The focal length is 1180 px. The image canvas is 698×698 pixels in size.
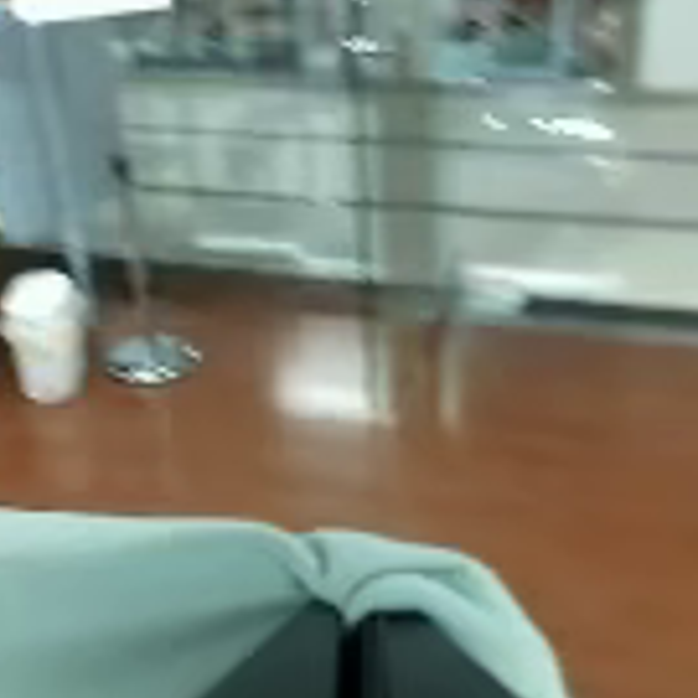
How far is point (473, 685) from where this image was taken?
150mm

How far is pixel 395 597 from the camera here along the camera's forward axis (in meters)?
0.18

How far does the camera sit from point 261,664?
0.16 metres

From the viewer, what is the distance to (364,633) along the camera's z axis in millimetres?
176
